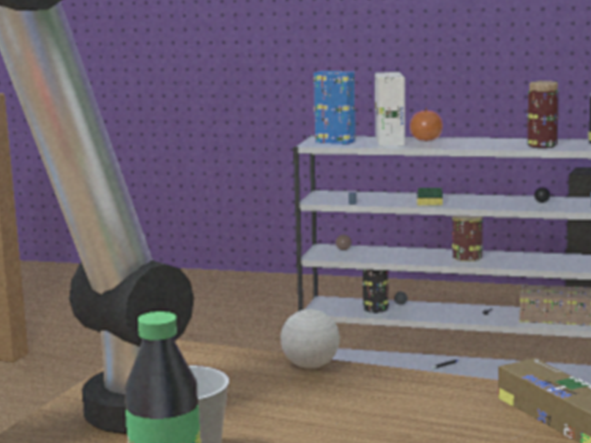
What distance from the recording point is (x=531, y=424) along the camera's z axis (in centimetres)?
119.0

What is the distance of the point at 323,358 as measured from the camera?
133.2 centimetres

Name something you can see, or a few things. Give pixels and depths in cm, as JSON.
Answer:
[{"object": "ball", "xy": [309, 338], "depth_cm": 132.1}]

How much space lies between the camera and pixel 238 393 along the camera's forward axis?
1288 mm

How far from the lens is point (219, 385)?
111.0 cm

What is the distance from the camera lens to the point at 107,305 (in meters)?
1.168

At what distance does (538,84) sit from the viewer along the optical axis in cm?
278.8

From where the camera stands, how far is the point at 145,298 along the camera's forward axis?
1163 mm

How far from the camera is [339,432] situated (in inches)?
46.52
